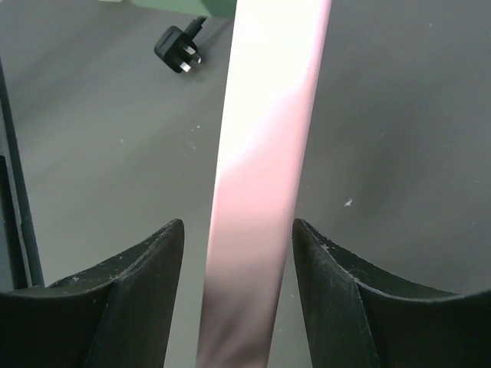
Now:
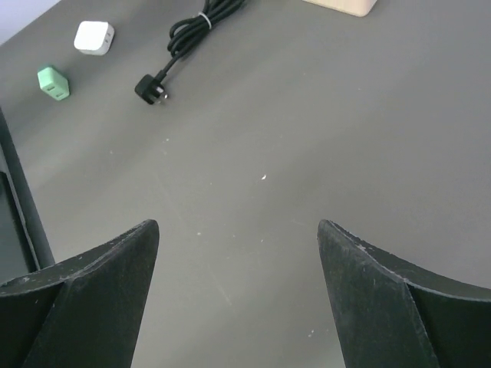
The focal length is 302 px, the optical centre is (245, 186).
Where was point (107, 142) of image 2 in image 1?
[118, 124]
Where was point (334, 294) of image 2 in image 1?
on the gripper
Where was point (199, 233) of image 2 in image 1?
hidden
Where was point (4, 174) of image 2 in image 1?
[3, 159]
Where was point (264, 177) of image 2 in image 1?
[349, 202]
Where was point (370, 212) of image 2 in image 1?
out of view
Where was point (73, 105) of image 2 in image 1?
[82, 72]
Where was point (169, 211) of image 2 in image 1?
[194, 237]
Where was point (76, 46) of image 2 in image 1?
out of view
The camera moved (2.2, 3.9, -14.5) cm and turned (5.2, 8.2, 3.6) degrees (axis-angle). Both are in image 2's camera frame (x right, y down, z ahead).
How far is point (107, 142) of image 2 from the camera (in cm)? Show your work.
Match in image 1: (118, 124)
Lens distortion: small
With the camera's turn undone = (118, 124) rotated by (-5.2, -8.2, -3.6) degrees = (63, 159)
Parallax in x = 63 - 107 = -44 px
Pixels from centre = 63 - 245 = -182 px
Depth = (focal length * move right - pixels from centre * move ahead) / parallax = (302 * 2.2 - (-182) * (-14.5)) / (-44) = (664.4 - 2639) / (-44) = -1974.6 / (-44) = 44.9 cm
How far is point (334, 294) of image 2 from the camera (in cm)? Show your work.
Match in image 1: it moves with the camera, so can't triangulate
Depth by eye: about 12.6 cm
